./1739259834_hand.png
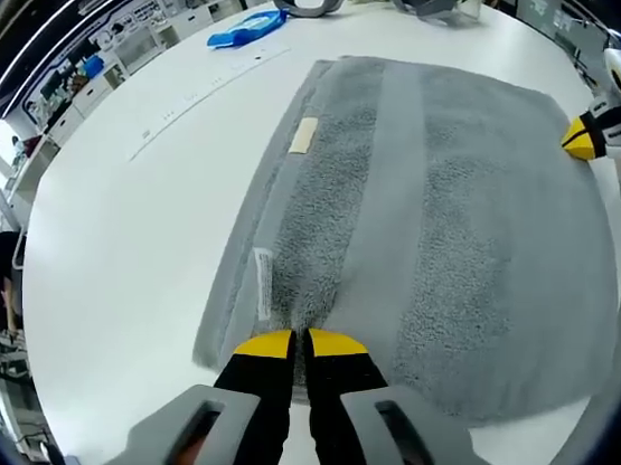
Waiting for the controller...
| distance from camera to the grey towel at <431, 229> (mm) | 127 |
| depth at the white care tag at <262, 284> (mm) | 129 |
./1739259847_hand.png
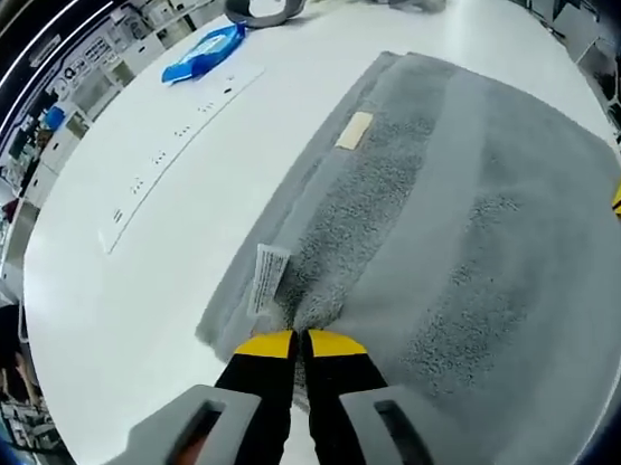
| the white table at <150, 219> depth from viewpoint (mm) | 189 |
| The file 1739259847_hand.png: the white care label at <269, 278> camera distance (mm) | 127 |
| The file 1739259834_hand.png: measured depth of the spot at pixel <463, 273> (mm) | 112 |
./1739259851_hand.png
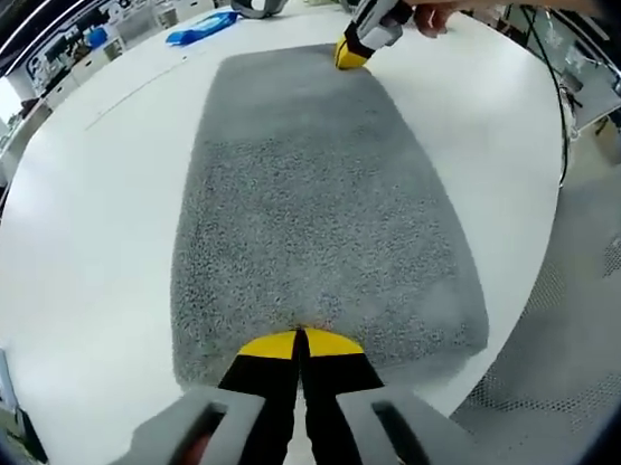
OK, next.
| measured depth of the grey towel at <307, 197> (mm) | 149 |
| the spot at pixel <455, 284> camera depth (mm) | 119 |
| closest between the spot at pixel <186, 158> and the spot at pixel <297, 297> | spot at pixel <297, 297> |
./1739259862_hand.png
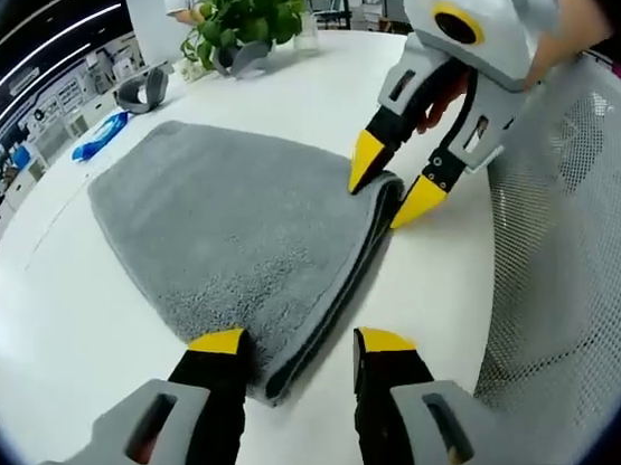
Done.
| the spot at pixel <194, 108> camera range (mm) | 370 |
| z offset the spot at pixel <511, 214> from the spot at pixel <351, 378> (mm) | 46 |
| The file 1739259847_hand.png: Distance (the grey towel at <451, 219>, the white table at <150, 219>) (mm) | 245 |
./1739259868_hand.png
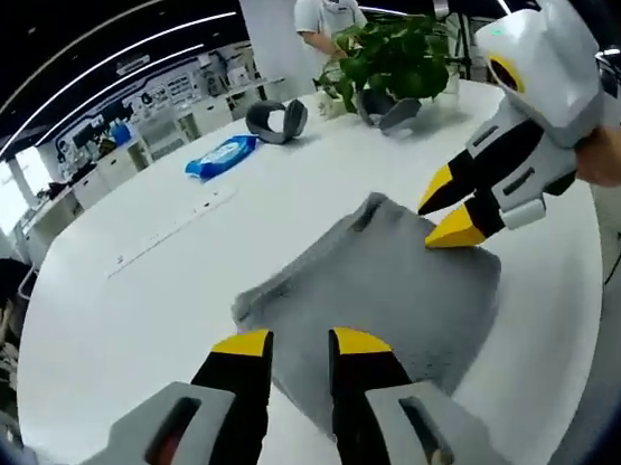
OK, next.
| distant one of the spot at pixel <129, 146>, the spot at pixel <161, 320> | spot at pixel <129, 146> |
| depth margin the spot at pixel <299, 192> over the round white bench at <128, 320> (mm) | 135 |
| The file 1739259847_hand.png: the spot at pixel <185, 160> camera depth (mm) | 208 |
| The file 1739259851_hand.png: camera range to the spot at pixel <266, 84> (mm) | 211 |
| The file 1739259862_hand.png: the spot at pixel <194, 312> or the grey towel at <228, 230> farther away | grey towel at <228, 230> |
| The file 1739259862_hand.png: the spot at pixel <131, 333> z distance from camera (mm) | 125 |
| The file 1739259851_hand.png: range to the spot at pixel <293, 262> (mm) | 131 |
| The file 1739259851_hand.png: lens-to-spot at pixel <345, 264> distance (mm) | 129 |
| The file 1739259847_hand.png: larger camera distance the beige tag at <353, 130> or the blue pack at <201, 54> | blue pack |
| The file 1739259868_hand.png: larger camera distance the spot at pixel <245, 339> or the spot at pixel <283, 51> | spot at pixel <283, 51> |
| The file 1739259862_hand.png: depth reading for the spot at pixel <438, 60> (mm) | 107 |
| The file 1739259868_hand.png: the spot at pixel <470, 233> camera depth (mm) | 138 |
